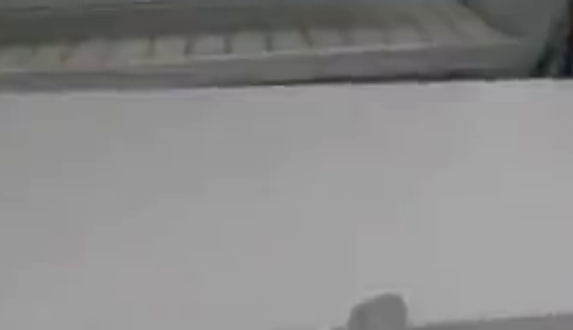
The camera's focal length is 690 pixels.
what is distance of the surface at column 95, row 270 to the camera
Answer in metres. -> 0.357m
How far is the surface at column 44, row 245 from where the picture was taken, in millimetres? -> 384mm
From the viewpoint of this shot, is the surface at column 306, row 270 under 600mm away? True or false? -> True
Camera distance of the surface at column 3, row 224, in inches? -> 16.0in
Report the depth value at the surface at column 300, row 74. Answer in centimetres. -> 96.2cm
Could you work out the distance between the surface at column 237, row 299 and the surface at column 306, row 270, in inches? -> 1.6in
